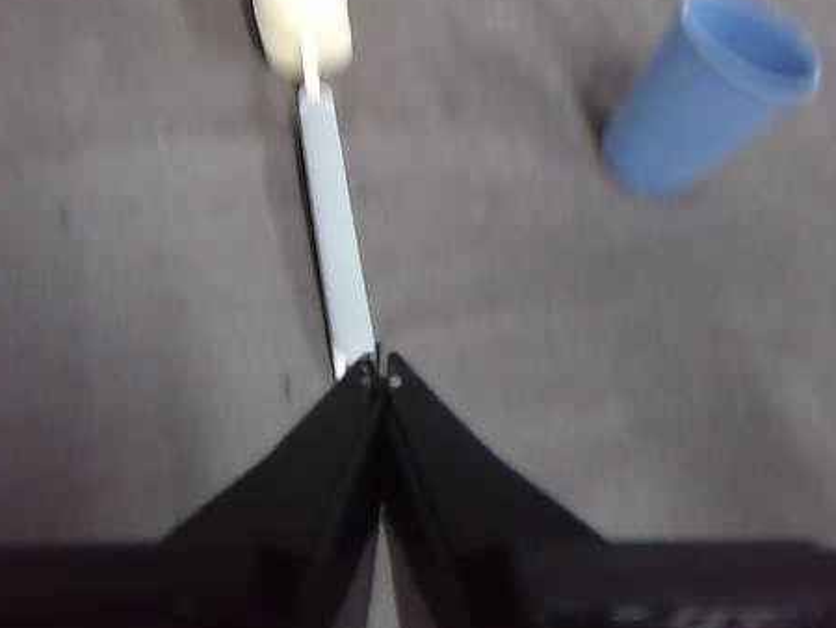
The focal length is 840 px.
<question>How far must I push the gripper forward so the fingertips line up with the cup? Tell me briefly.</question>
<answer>Roughly 323 millimetres.</answer>
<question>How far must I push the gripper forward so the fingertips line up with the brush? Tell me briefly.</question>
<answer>Roughly 255 millimetres.</answer>
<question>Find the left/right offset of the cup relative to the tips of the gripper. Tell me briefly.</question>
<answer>Probably 170 millimetres right.</answer>
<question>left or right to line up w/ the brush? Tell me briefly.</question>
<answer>Easy: left.</answer>
